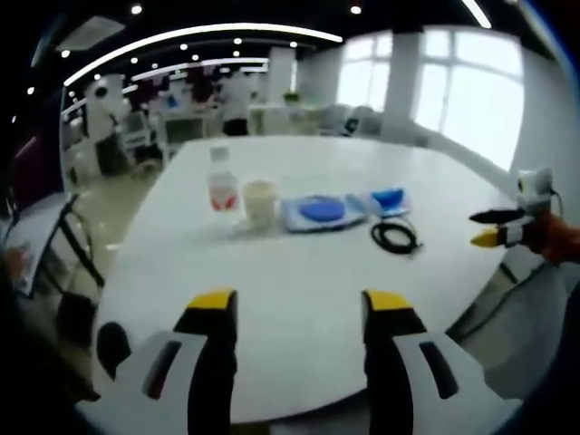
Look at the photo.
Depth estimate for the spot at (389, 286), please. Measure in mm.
289 millimeters
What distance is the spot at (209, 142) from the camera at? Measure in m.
0.920 meters
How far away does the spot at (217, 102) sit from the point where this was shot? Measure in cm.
243.3 centimeters
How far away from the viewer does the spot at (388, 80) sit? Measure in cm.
246.9 centimeters
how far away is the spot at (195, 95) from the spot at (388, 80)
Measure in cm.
300.6 centimeters
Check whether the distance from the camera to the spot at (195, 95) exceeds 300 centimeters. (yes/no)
no
